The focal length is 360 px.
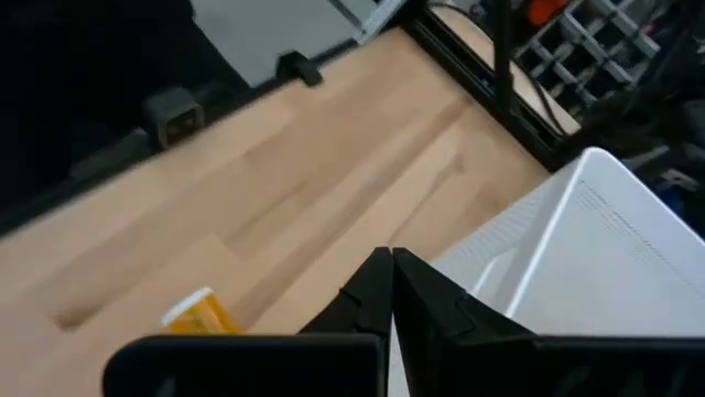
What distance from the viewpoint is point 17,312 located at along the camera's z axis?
25.5 cm

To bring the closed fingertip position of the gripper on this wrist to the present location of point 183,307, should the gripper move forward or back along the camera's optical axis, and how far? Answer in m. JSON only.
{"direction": "forward", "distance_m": 0.152}

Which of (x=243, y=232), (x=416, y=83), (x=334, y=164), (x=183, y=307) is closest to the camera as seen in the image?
(x=183, y=307)

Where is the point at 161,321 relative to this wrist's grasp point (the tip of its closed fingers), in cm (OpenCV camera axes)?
(-16.6, 7.8, 17.6)

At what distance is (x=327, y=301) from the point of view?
34.2 cm

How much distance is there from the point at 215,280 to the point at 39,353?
125 millimetres

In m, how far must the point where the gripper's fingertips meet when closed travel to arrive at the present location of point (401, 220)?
0.306

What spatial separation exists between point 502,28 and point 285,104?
325 mm

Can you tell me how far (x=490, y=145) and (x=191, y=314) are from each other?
1.463ft

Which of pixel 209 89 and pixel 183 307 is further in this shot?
pixel 209 89

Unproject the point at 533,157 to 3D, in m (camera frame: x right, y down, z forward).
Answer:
(0.278, -0.068, 0.549)

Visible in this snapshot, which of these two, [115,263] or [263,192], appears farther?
[263,192]

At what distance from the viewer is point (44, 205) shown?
28.6 centimetres

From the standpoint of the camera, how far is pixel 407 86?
20.02 inches

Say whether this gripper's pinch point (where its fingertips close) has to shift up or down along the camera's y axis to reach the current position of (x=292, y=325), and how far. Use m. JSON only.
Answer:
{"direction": "down", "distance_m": 0.094}

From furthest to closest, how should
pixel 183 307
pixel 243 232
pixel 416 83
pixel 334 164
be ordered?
1. pixel 416 83
2. pixel 334 164
3. pixel 243 232
4. pixel 183 307

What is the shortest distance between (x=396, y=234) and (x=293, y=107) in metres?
0.190

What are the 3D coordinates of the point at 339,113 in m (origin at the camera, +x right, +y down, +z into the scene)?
(-0.018, -0.109, 0.442)

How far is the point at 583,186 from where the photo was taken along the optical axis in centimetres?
25.7

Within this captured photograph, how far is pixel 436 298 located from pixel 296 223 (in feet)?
0.991

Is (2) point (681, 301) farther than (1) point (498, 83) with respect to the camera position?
No

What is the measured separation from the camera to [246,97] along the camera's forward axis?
39.9cm

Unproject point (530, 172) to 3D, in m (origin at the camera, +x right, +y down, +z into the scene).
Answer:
(0.263, -0.043, 0.529)

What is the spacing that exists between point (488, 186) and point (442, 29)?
0.867 feet

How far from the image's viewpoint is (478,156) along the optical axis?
503 mm

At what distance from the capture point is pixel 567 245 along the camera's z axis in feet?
0.953

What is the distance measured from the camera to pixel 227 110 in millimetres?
383
